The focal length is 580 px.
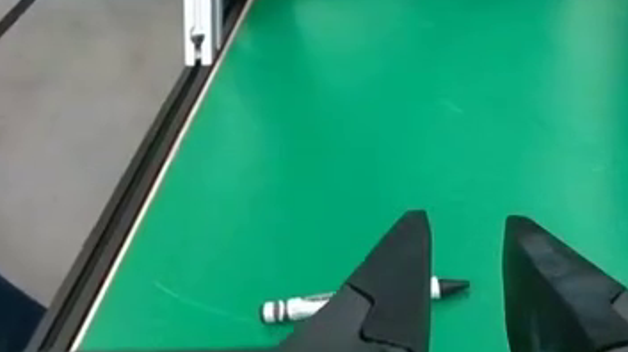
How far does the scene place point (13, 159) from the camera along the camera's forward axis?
1.740 metres

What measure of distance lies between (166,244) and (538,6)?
0.280m

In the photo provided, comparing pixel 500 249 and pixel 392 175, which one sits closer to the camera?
pixel 500 249

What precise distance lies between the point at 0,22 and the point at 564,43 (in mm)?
2346

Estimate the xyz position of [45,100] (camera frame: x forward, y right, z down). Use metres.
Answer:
(1.920, -0.812, -0.237)

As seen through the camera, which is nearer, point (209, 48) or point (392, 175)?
point (392, 175)

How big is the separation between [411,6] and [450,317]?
0.800ft

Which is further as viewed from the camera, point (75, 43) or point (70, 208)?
point (75, 43)

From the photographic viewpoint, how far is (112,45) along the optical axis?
2.082 meters

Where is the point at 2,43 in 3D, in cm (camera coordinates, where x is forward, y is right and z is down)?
(224.1, -109.5, -47.9)

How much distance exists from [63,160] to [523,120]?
158.4cm

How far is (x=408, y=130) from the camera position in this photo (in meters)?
0.326

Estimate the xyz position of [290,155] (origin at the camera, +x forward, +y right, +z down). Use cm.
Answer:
(33.5, -1.2, -1.2)

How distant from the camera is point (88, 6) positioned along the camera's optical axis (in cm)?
233.2

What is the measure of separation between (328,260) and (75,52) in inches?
80.08

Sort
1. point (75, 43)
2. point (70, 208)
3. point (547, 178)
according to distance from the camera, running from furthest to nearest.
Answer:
point (75, 43) > point (70, 208) > point (547, 178)

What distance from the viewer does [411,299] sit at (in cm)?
7.0

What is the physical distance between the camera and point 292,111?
1.181 ft

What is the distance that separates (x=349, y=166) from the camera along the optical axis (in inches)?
12.53

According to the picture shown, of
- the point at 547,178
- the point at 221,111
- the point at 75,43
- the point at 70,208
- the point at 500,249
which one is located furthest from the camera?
the point at 75,43

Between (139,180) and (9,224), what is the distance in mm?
1361

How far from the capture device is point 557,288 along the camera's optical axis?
0.228 feet

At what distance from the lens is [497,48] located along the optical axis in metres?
0.354
